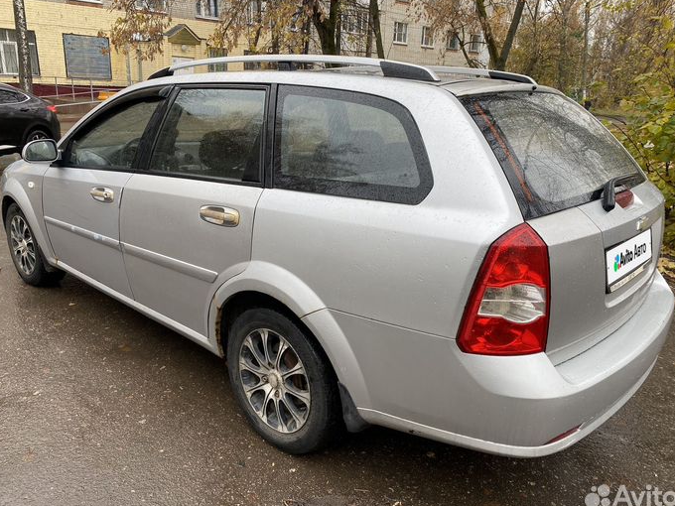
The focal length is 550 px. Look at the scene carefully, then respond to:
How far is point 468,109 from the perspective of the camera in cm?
205

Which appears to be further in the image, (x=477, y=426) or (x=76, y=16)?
(x=76, y=16)

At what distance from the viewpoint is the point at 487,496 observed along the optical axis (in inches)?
91.3

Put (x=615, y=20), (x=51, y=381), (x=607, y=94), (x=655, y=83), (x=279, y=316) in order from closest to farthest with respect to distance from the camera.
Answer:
(x=279, y=316) < (x=51, y=381) < (x=655, y=83) < (x=607, y=94) < (x=615, y=20)

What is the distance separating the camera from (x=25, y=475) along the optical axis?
2.37 meters

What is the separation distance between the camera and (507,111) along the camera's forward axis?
7.20 feet

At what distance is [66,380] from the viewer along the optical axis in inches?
123

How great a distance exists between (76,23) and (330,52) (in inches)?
724

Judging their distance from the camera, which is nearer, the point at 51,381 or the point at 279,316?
the point at 279,316

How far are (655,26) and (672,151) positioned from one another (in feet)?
10.8

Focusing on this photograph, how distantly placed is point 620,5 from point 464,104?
9.86 meters

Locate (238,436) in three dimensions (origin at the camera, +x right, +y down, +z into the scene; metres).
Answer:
(-0.48, 0.89, 2.69)

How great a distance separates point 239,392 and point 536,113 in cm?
186

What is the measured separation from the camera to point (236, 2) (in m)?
9.79

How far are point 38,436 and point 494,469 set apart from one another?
2.15 m

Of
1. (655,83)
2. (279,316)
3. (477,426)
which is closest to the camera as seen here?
(477,426)

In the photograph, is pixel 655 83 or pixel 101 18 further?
pixel 101 18

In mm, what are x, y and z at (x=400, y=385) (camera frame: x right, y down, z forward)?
(231, 486, 2033)

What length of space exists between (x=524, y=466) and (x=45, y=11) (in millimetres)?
26291

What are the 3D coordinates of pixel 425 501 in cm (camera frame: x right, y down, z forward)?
(36, 102, 228)

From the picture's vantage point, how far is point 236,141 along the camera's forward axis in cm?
267

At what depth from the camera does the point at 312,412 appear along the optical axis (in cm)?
237

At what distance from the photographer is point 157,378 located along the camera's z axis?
3.19 m
